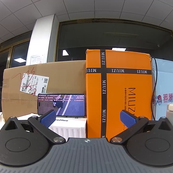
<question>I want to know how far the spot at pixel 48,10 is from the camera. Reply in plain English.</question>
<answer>It's about 5.4 feet away.</answer>
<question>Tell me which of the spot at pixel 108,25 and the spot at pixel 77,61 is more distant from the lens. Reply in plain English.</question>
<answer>The spot at pixel 108,25, it's more distant.</answer>
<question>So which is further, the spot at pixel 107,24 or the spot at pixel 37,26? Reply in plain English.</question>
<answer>It would be the spot at pixel 107,24.</answer>
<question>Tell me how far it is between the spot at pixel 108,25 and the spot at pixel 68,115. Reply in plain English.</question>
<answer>The distance is about 8.9 feet.</answer>
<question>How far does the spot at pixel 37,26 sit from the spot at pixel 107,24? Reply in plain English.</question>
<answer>Roughly 5.9 feet.</answer>
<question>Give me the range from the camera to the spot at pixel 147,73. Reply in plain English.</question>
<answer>The spot at pixel 147,73 sits about 0.9 feet away.</answer>
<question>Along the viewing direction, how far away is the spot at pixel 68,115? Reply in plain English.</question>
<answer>About 1.0 feet from the camera.</answer>
